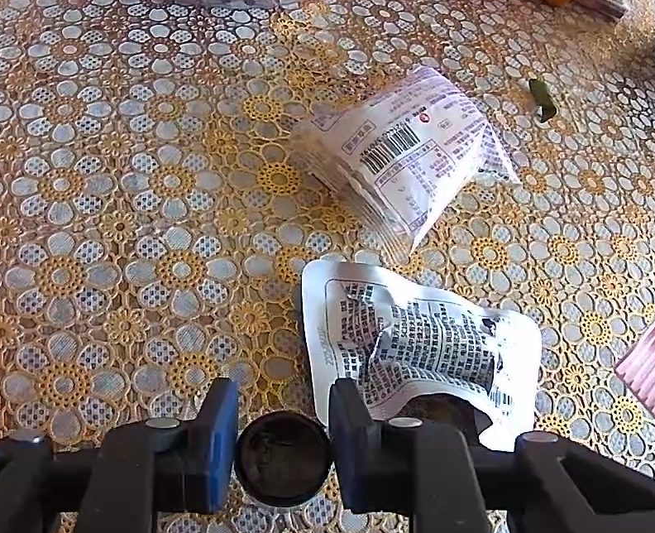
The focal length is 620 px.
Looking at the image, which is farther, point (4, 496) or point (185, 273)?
point (185, 273)

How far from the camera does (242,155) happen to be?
286 millimetres

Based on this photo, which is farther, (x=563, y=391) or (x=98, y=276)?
(x=563, y=391)

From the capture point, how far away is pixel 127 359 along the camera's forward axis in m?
0.22

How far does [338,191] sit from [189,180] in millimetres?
66

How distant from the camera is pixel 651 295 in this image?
31.7 centimetres

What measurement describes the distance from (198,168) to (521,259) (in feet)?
0.53

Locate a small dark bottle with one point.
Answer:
[283, 470]

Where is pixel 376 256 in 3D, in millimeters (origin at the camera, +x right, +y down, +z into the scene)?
(22, -4, 276)

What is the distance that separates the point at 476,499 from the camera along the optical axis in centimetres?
7.7

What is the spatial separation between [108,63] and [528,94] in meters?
0.26

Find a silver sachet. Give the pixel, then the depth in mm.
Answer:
(418, 344), 236 mm

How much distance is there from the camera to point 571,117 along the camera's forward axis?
1.255 feet

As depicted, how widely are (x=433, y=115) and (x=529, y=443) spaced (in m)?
0.20

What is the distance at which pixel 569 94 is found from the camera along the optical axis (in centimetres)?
39.7

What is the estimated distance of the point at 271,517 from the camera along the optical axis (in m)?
0.20

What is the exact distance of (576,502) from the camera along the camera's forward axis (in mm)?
71

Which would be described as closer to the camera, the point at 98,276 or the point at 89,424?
the point at 89,424

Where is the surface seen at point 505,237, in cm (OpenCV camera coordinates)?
(9.0, -1.4, 30.6)
